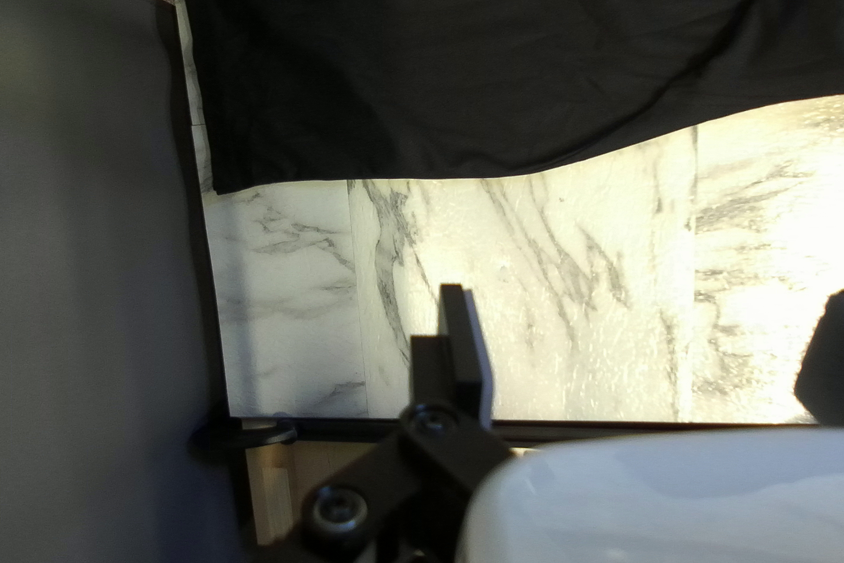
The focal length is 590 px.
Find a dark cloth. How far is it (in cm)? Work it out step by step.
Location: (377, 87)
Opposite edges: (203, 96), (822, 96)
Apparent span = 822 - 203 = 619 px
Physical span ≈ 53.6 cm
Depth = focal length × physical span / apparent span = 590 × 53.6 / 619 = 51.1 cm
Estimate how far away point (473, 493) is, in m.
0.084
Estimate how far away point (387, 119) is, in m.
0.546
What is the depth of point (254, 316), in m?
0.620
